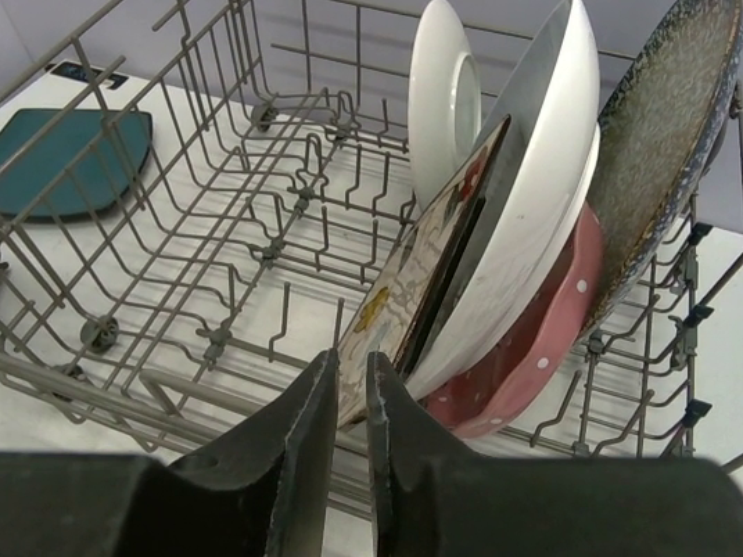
left or right from the fingertips to the speckled plate located at (666,112) ... Right
closer to gripper tips (the rack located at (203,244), the white oval plate located at (444,87)) ... The white oval plate
